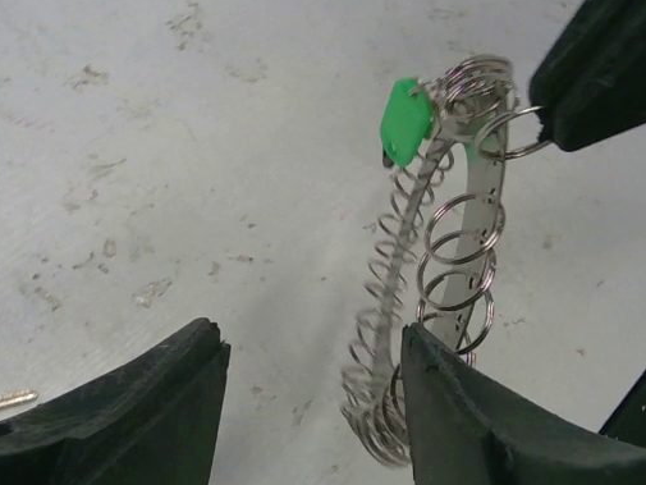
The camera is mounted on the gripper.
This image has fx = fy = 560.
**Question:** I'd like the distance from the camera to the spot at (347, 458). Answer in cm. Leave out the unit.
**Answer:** 28.1

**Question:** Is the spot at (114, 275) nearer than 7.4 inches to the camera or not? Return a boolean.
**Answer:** False

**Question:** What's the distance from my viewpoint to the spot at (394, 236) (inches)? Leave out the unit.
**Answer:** 12.9

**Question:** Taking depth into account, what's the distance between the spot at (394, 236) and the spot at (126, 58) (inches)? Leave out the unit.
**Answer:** 7.5

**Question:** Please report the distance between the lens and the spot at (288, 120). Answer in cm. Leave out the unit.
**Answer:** 34.2

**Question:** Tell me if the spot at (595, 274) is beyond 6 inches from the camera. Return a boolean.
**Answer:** True

